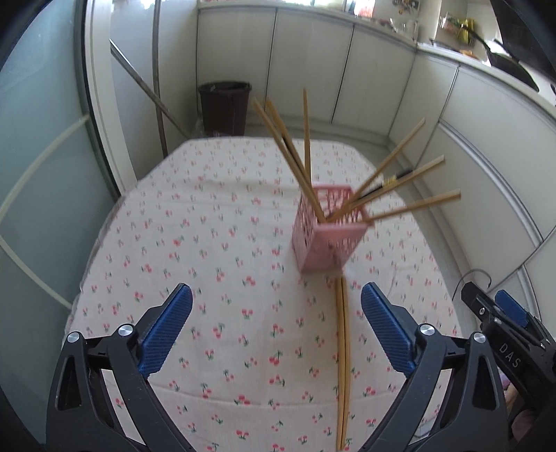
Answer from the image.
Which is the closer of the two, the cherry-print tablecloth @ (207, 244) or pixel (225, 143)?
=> cherry-print tablecloth @ (207, 244)
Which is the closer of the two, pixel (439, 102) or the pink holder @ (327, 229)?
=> pink holder @ (327, 229)
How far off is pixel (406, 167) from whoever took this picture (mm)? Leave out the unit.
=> 1039
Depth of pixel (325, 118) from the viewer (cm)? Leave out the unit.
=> 114.1
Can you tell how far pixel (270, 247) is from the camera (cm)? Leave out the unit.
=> 32.0
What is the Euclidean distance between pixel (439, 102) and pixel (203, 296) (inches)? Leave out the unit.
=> 46.6
